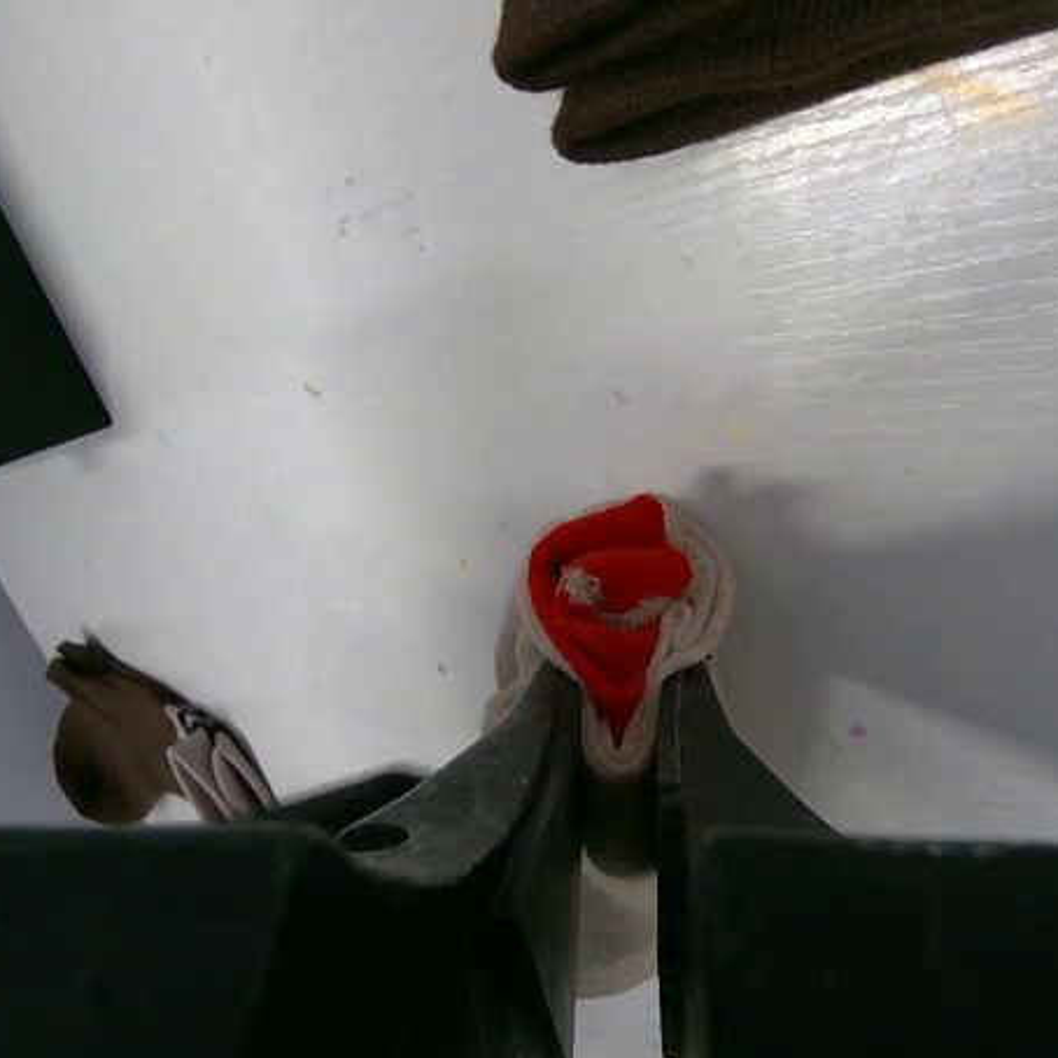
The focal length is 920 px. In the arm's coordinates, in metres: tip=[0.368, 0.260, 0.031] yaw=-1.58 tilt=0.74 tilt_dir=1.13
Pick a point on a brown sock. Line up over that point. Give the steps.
Brown sock: pixel (660, 75)
Spot straight below the gripper: (704, 610)
Error right in the image: about 0.002 m
Error up in the image: about 0.086 m
Image right, in the arm's axes = (cos(yaw), sin(yaw)) = (cos(-1.58), sin(-1.58)) = (-0.009, -1.000)
Image up, in the arm's axes = (-sin(yaw), cos(yaw)) = (1.000, -0.009)
Move = error right * image right + error up * image up = 0.002 * (-0.009, -1.000) + 0.086 * (1.000, -0.009) = (0.086, -0.003) m
New position = tip + move = (0.368, 0.260) + (0.086, -0.003) = (0.454, 0.257) m
Length of the move = sqrt(0.086^2 + (-0.003)^2) = 0.086 m
Lined up already (within 0.02 m)? 0.086 >= 0.02, so no
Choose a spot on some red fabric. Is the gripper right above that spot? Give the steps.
Red fabric: pixel (609, 560)
Spot straight below the gripper: (704, 610)
Error right in the image: about 0.003 m
Error up in the image: about 0.025 m
Image right, in the arm's axes = (cos(yaw), sin(yaw)) = (cos(-1.58), sin(-1.58)) = (-0.009, -1.000)
Image up, in the arm's axes = (-sin(yaw), cos(yaw)) = (1.000, -0.009)
Move = error right * image right + error up * image up = 0.003 * (-0.009, -1.000) + 0.025 * (1.000, -0.009) = (0.025, -0.003) m
New position = tip + move = (0.368, 0.260) + (0.025, -0.003) = (0.393, 0.257) m
Length of the move = sqrt(0.025^2 + (-0.003)^2) = 0.025 m
Lined up (within 0.02 m)? 0.025 >= 0.02, so no
